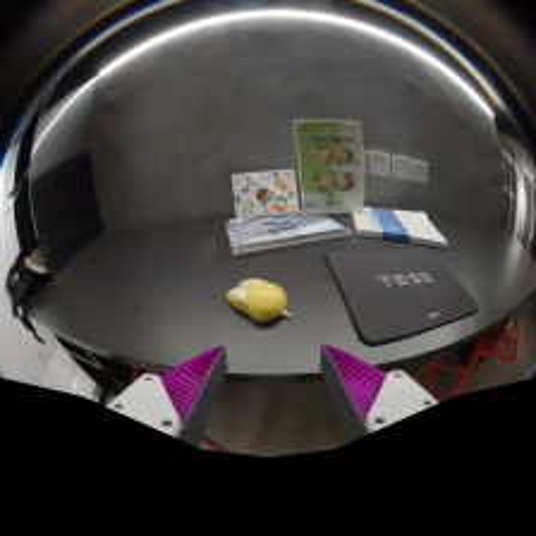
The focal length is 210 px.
In the comparison between the blue-and-white booklet and the yellow mouse, the closer to the camera is the yellow mouse.
A grasp on the yellow mouse requires a jaw opening of about 5.5 centimetres.
The real-world distance between the blue-and-white booklet at (400, 226) and the dark grey table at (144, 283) is approximately 68.3 centimetres.
